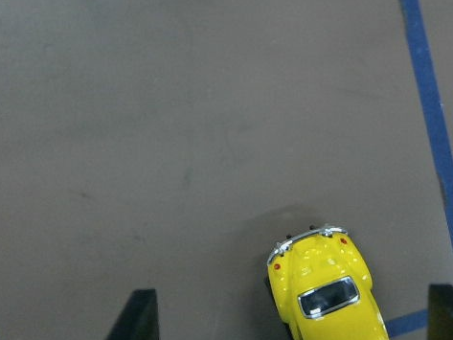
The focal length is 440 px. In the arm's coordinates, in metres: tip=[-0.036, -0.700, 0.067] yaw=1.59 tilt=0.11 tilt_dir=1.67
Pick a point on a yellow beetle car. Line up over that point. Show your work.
Yellow beetle car: at (319, 277)
Going straight down, the gripper lands at: (271, 253)
Error right in the picture ≈ 0.020 m
Error up in the picture ≈ -0.007 m
Picture right, in the arm's axes = (cos(yaw), sin(yaw)) = (cos(1.59), sin(1.59)) = (-0.019, 1.000)
Picture up, in the arm's axes = (-sin(yaw), cos(yaw)) = (-1.000, -0.019)
Move = error right × picture right + error up × picture up = 0.020 × (-0.019, 1.000) + (-0.007) × (-1.000, -0.019) = (0.007, 0.020) m
Target = tip + move = (-0.036, -0.700) + (0.007, 0.020) = (-0.029, -0.680) m
Length of the move = √(0.007² + 0.020²) = 0.021 m
Already lined up (within 0.02 m)? 0.021 ≥ 0.02, so no
